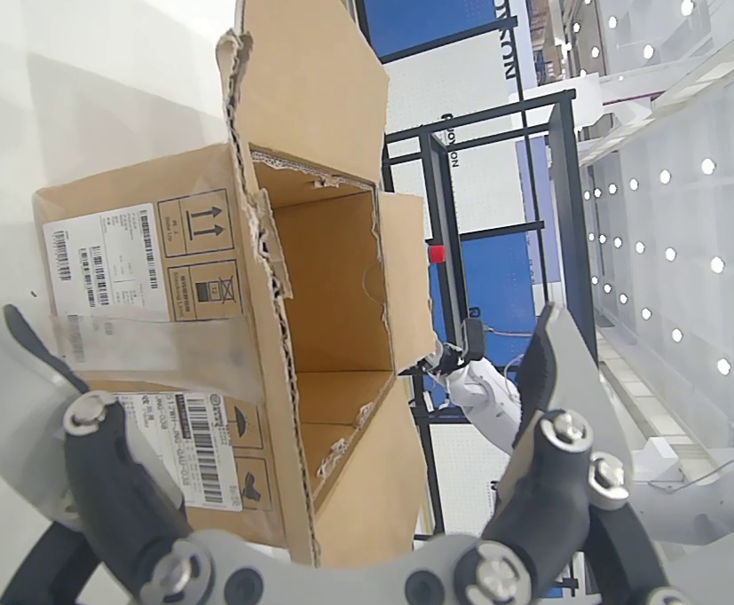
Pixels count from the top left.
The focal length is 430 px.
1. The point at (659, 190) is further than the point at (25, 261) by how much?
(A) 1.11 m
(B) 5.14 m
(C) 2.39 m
B
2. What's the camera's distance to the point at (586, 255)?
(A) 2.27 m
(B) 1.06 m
B
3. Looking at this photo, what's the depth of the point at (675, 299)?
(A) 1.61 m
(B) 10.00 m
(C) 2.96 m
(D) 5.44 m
D
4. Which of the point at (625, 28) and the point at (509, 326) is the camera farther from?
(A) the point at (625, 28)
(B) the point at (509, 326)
A
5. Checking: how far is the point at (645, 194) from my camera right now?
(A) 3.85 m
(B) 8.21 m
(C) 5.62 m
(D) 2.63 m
C
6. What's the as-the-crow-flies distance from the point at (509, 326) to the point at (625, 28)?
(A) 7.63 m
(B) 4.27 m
B
